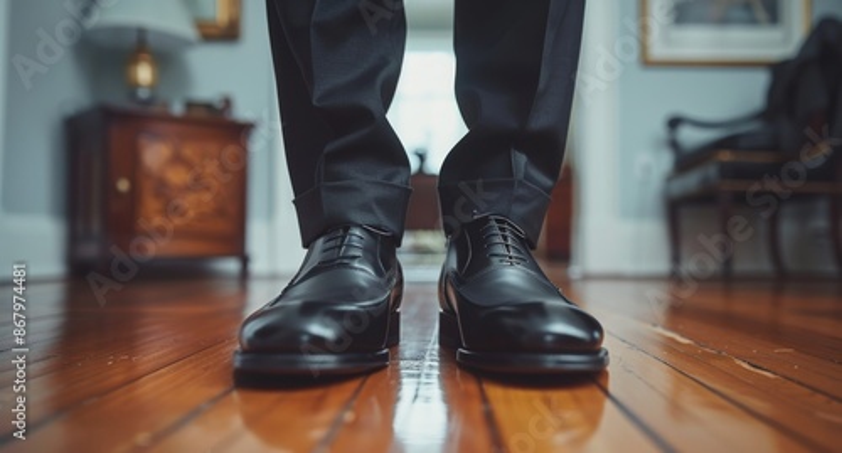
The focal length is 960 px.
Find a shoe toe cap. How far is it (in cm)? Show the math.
Pixel: (314, 329)
Opposite edges: (239, 332), (383, 327)
Span in the image = √((383 − 239)² + (332 − 327)²) = 144 px
Physical span ≈ 10.6 cm
Distance = focal length × physical span / span in the image = 960 × 10.6 / 144 = 70.7 cm
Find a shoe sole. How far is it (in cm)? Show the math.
Pixel: (516, 357)
Opposite edges: (438, 342), (605, 367)
Span in the image = √((605 − 438)² + (367 − 342)²) = 169 px
Physical span ≈ 12.6 cm
Distance = focal length × physical span / span in the image = 960 × 12.6 / 169 = 71.6 cm
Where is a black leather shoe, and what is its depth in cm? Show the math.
Pixel: (511, 307)
Opposite edges: (448, 246), (595, 371)
Span in the image = √((595 − 448)² + (371 − 246)²) = 193 px
Physical span ≈ 14.9 cm
Distance = focal length × physical span / span in the image = 960 × 14.9 / 193 = 74.1 cm
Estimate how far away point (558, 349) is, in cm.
71.5
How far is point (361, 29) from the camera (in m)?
0.810
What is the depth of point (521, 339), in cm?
71.7
